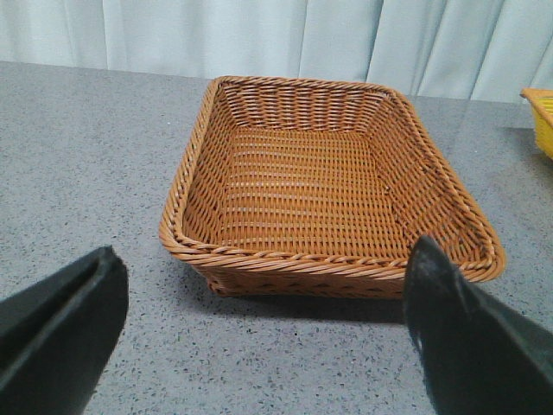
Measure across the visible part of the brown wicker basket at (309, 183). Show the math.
Physical span ≈ 24.2 cm
Opposite edges: (172, 185), (465, 189)
Span in the image = √((465 - 172)² + (189 - 185)²) = 293 px
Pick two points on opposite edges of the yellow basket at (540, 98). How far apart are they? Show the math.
Physical span ≈ 7.6 cm
Opposite edges: (537, 89), (537, 144)
Span in the image = 144 - 89 = 55 px
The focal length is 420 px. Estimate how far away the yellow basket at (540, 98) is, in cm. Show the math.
Depth = focal length × physical span / span in the image = 420 × 7.6 / 55 = 58.0 cm
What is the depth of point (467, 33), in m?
0.685
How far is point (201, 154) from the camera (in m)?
0.391
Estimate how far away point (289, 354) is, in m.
0.290
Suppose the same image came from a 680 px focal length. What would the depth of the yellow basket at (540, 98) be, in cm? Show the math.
Depth = focal length × physical span / span in the image = 680 × 7.6 / 55 = 94.0 cm
